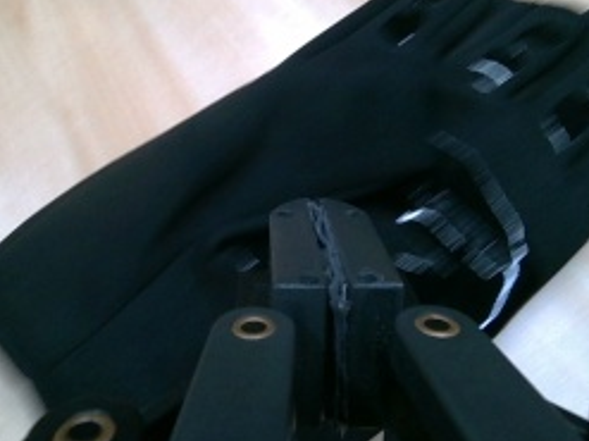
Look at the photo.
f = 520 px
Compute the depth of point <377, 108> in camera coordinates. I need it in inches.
5.9 in.
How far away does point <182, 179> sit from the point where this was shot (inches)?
5.4 in.
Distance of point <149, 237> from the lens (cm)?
12.9 cm.
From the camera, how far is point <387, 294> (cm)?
7.4 cm.
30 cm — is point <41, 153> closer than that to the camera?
Yes.
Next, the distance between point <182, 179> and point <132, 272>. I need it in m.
0.028 m.
